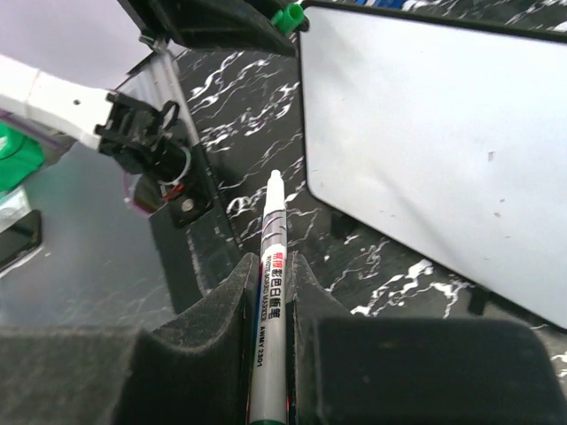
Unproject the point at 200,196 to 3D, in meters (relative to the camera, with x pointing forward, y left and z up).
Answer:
(0.569, 0.121, 0.024)

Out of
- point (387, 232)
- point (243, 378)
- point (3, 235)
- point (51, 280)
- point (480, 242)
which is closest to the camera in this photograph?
point (243, 378)

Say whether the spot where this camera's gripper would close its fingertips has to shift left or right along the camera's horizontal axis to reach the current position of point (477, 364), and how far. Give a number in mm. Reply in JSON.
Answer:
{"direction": "right", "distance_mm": 19}

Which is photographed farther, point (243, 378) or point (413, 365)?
point (243, 378)

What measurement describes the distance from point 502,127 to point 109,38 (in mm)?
713

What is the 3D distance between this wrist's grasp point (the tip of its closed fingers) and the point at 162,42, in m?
0.197

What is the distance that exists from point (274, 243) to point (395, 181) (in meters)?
0.224

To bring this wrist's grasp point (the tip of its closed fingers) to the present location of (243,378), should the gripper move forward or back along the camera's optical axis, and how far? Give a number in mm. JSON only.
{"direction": "back", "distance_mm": 58}

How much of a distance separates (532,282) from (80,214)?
2.273 feet

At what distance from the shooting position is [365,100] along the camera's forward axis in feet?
1.063

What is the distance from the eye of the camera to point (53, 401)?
29 millimetres

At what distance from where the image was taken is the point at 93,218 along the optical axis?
674 mm

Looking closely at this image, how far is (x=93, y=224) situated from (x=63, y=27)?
0.347 metres

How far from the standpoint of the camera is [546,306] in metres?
0.293

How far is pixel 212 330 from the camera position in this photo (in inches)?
3.01

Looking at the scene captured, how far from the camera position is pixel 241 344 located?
0.294 feet

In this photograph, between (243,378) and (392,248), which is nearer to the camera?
(243,378)

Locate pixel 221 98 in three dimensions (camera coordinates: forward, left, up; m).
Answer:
(0.630, 0.100, 0.185)

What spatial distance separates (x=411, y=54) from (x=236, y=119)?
362mm

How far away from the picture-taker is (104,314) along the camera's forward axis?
22.71 inches

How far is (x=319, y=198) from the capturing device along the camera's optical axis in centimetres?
44.5

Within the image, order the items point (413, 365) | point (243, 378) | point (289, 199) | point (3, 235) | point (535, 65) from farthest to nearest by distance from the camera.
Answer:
point (3, 235), point (289, 199), point (535, 65), point (243, 378), point (413, 365)

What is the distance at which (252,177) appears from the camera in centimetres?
53.7

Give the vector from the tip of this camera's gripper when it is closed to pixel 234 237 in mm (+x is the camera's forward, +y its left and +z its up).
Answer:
(366, 62, -15)

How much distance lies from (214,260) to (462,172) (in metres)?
0.337

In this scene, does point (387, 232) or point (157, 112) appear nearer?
point (387, 232)

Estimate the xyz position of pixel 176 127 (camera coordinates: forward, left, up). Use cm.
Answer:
(65.6, 18.0, 14.5)
